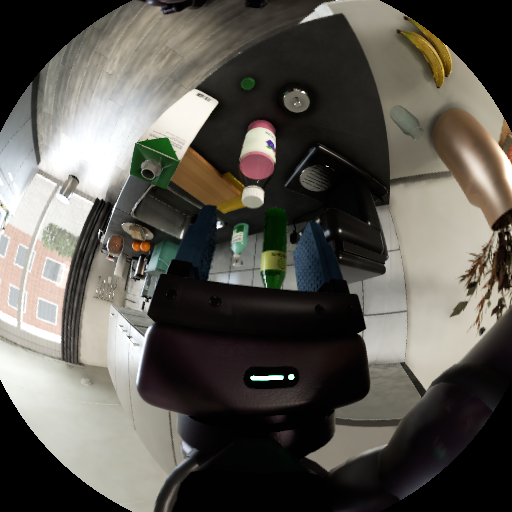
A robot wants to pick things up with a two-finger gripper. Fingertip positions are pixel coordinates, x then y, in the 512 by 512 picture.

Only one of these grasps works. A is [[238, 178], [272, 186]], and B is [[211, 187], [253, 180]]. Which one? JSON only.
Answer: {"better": "A", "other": "finger_hits_object"}

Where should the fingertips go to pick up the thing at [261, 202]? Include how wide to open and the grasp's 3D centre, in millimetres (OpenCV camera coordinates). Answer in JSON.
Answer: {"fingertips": [[236, 185], [270, 189]], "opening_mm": 53, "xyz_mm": [-4, -107, 254]}

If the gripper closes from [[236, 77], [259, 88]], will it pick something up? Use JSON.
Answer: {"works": true}

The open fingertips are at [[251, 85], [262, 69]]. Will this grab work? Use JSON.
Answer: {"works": false, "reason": "finger_hits_object"}

